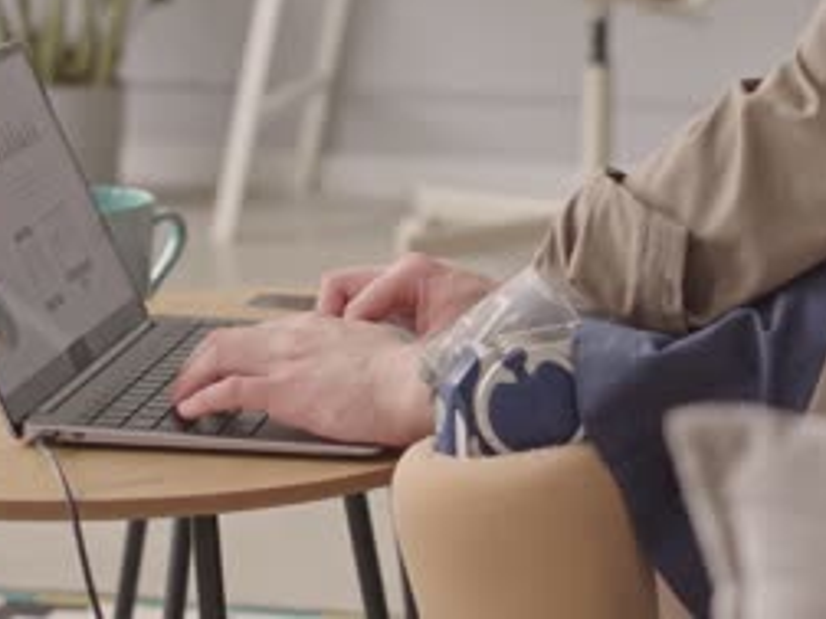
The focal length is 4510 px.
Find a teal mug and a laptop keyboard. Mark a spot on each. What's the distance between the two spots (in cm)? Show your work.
Teal mug: pixel (142, 230), depth ≈ 358.8 cm
Laptop keyboard: pixel (152, 391), depth ≈ 331.9 cm
Gap across the image ≈ 11.9 cm
Depth gap = 358.8 - 331.9 = 26.9 cm
Total distance = √(gap across the image² + depth gap²) = √(11.9² + 26.9²) = 29.4 cm
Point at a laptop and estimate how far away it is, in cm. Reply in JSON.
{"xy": [47, 270], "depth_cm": 337.2}
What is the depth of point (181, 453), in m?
3.207
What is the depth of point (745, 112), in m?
3.195
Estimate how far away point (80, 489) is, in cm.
312.0
